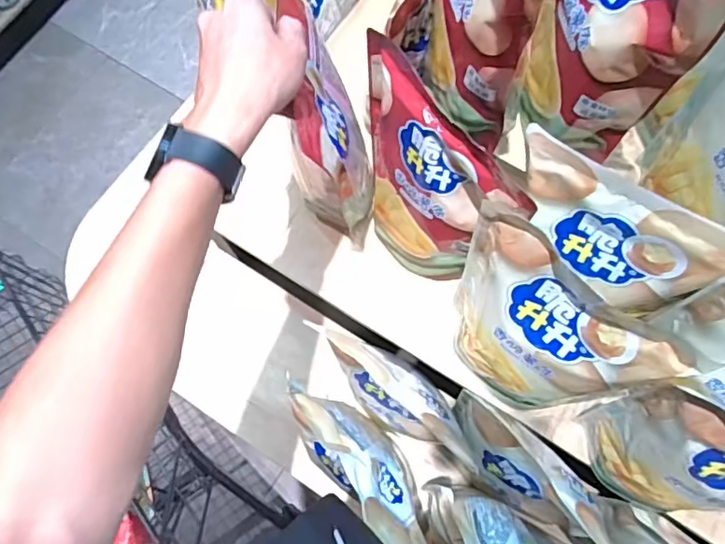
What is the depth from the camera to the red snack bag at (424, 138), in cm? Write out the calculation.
Edges: (368, 30), (529, 217)
Physical size parallel to the image plane ≈ 25.1 cm
Size in the image = √((529 - 368)² + (217 - 30)²) = 247 px
Focal length ≈ 560 px
Distance from the camera = focal length · physical size / size in the image = 560 · 25.1 / 247 = 56.9 cm
